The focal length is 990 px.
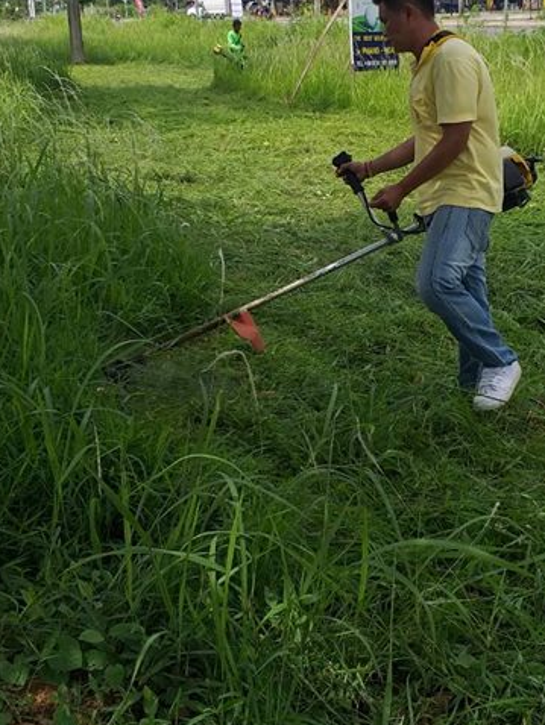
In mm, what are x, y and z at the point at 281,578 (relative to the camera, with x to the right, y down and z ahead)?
(26, 519, 2465)

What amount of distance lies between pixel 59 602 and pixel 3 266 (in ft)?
5.61

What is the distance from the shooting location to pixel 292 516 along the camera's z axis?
2.71 m

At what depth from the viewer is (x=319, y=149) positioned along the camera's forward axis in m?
9.18

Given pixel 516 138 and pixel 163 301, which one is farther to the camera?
pixel 516 138

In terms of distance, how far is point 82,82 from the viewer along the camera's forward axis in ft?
58.6

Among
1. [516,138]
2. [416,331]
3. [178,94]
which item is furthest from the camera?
[178,94]

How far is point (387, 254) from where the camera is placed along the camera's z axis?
5.69 meters

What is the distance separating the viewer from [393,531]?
2.79 metres

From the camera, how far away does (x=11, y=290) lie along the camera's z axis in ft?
11.2

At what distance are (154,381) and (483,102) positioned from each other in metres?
1.58

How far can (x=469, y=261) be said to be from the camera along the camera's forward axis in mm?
3412

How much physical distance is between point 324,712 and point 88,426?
1081 mm

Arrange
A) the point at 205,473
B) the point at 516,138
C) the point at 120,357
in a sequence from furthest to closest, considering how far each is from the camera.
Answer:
the point at 516,138
the point at 120,357
the point at 205,473

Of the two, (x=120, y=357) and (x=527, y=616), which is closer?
(x=527, y=616)

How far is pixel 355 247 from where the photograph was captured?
19.1 feet

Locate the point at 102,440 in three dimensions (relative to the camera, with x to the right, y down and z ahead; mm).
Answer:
(-467, 210, 2825)

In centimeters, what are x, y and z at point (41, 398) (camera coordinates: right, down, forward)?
(-65, 9, 291)

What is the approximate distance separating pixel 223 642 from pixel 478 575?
0.73m

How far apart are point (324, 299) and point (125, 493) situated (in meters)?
2.42

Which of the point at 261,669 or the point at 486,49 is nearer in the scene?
the point at 261,669

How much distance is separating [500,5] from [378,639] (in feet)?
190

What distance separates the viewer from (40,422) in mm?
2852
